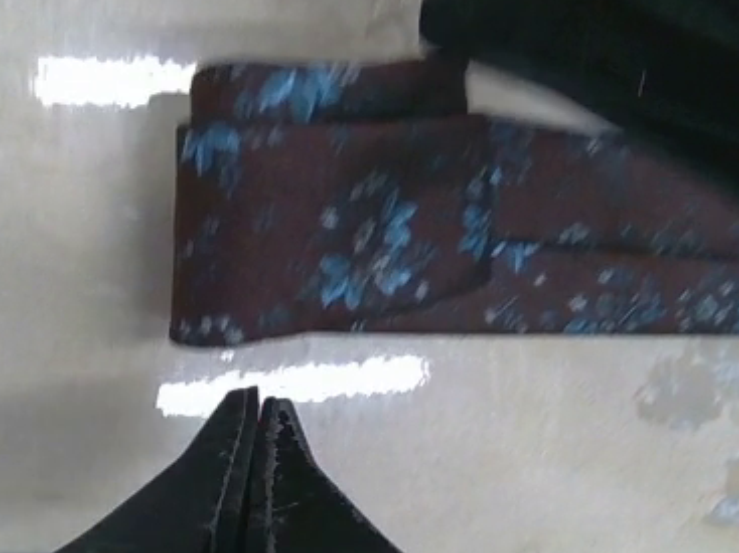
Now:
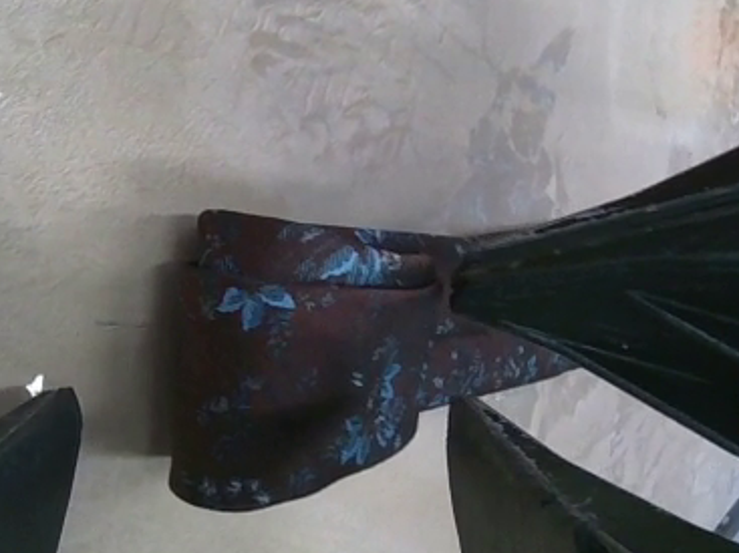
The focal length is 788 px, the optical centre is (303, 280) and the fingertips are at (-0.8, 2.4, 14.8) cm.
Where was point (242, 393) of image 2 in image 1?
[203, 235]
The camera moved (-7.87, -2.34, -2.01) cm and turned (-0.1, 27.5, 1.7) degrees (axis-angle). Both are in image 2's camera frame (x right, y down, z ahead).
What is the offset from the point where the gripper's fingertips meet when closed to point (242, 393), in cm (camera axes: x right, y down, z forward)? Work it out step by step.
Same point in image 1: (203, 235)
Lens distortion: small
Without the rotation = (203, 235) rotated by (0.1, -27.5, -1.7) degrees = (-245, 234)
Shift in x = -245 - 242 = -487 px
Pixels from centre = -245 - 303 = -548 px
Depth = (focal length · move right - pixels from centre · move ahead) / shift = (788 · (-7.87) - (-548) · (-2.01)) / (-487) = (-6201.56 - 1101.48) / (-487) = -7303.04 / (-487) = 15.0 cm
Right of the camera = (x - centre x) · depth / focal length = (242 - 303) · 15.0 / 788 = -1.2 cm
Down from the camera = (y - centre y) · depth / focal length = (393 - 280) · 15.0 / 788 = 2.2 cm
From the fingertips = (right, down, depth) - fingertips = (-1.2, 2.2, 15.0) - (-0.8, 2.4, 14.8) = (-0.4, -0.2, 0.2) cm
Between the fingers? yes
